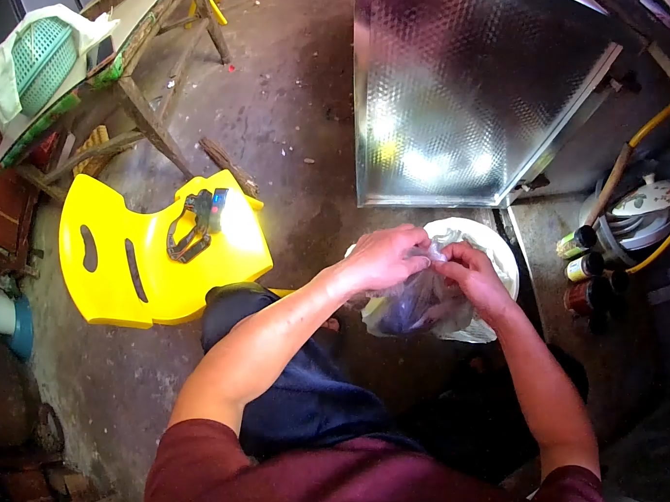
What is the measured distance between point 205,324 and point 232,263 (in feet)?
0.671

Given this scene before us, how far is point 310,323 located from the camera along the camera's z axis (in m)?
0.330

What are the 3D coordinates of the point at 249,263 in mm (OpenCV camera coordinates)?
(-164, 24, 553)

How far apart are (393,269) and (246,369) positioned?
0.205 metres

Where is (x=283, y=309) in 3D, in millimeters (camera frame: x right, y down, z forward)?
(-57, 64, 323)

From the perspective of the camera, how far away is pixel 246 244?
56.9 cm

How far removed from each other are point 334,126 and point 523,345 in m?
0.890

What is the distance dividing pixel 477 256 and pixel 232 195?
49.1 centimetres

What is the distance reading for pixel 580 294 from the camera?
53.3cm

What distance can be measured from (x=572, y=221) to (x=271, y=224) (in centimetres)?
87.5

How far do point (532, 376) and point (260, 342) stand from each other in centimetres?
31.5

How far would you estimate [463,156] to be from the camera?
0.733 metres

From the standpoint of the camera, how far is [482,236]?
0.679m

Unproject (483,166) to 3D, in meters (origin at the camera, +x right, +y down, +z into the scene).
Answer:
(0.403, -0.237, 0.728)

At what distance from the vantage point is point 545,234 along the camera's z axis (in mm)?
647

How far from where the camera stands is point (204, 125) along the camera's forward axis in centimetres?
100.2

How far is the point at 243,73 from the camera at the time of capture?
106.2 cm

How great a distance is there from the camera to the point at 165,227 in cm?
57.3
